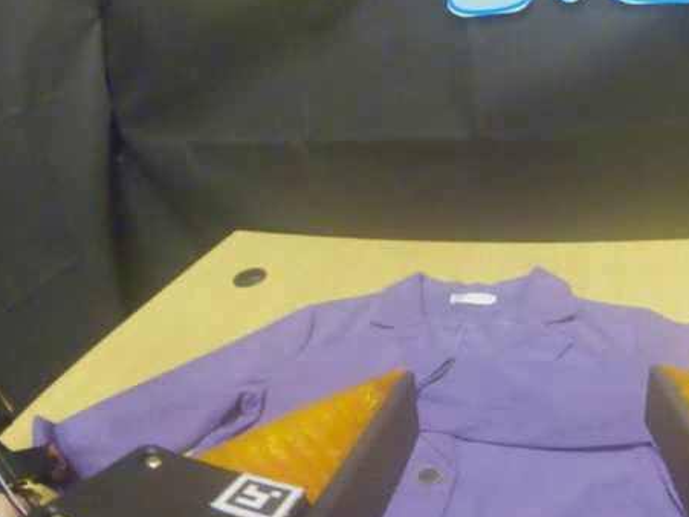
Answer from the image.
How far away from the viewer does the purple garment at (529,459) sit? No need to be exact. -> 32 cm or so.
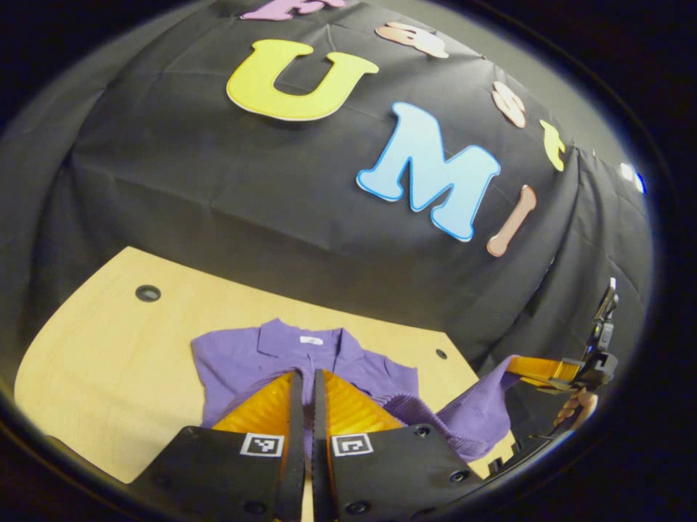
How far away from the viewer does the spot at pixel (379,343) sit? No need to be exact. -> 61 cm or so.
